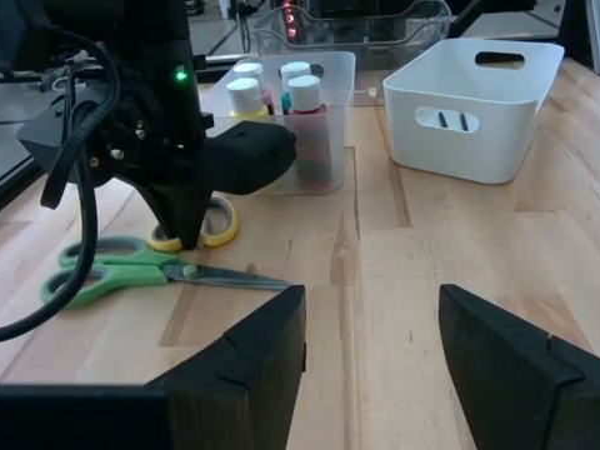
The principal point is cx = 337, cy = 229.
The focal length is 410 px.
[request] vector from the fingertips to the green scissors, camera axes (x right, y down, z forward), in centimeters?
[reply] -16.9, 1.0, 19.7
